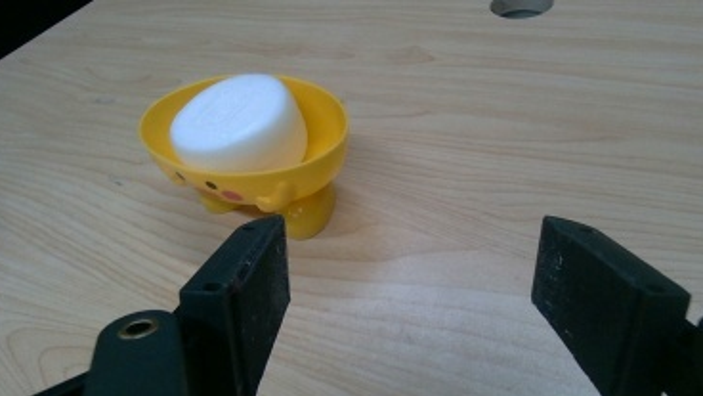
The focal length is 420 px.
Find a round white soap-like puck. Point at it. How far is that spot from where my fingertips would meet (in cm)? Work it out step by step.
Where the fingertips would meet: at (410, 253), depth ≈ 11.2 cm
Round white soap-like puck: at (239, 132), depth ≈ 19.1 cm
Forward = object depth - fingertip depth = 19.1 - 11.2 = 7.9 cm
Right of the fingertips ≈ -7.2 cm
Down from the fingertips ≈ -5.1 cm
Straight-line distance = √(forward² + right² + down²) = √(7.9² + (-7.2)² + (-5.1)²) = 11.8 cm
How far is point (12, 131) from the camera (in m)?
0.37
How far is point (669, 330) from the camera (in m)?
0.07
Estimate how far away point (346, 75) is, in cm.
32.1
